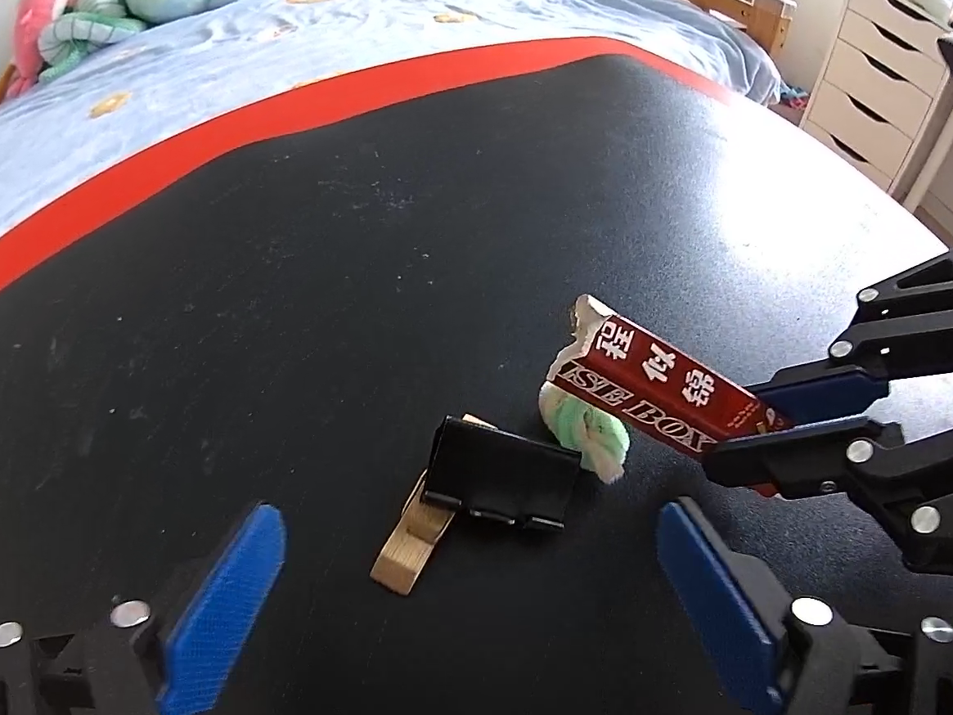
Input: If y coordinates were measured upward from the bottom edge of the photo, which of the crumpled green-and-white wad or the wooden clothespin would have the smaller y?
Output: the wooden clothespin
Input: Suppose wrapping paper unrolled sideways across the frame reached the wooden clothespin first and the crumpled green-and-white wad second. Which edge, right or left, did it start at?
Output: left
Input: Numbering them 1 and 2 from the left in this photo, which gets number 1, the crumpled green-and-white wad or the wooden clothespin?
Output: the wooden clothespin
